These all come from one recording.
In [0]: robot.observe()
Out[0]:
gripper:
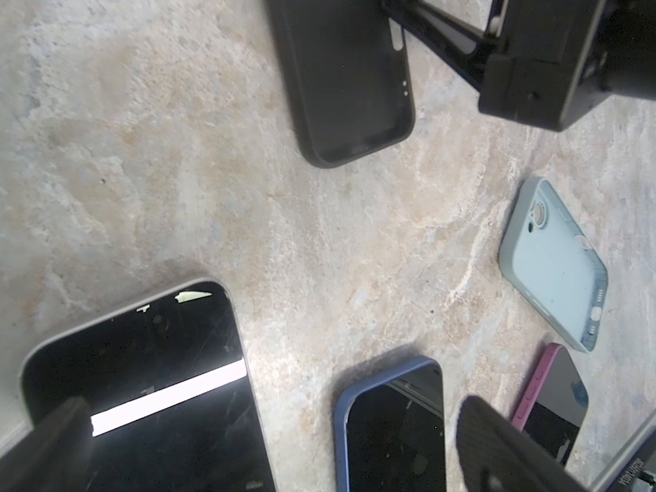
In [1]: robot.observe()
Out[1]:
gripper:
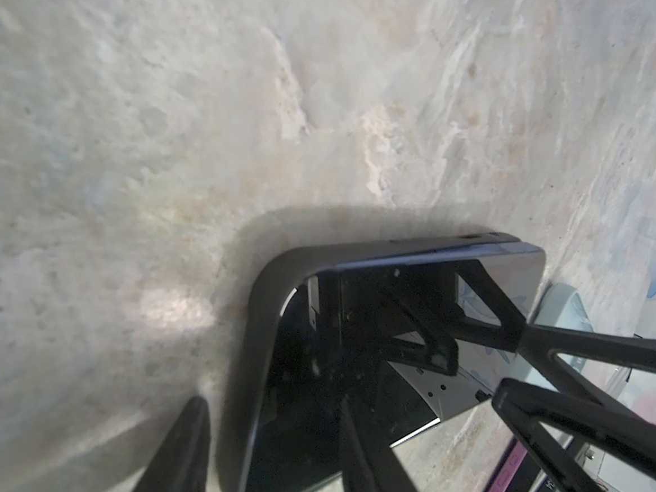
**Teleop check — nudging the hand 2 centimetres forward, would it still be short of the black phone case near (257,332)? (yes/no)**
No.

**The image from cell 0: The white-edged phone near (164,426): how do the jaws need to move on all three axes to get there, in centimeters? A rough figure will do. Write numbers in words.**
Left four centimetres; down four centimetres; forward two centimetres.

